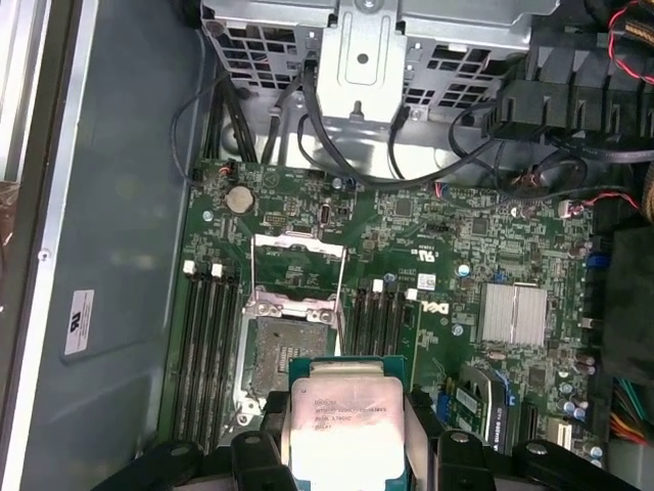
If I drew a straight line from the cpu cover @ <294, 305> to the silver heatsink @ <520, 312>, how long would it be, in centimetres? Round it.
~16 cm
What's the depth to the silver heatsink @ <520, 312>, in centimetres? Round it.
~29 cm
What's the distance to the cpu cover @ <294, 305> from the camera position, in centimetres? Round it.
~29 cm
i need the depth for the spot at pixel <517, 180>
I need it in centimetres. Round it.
~30 cm
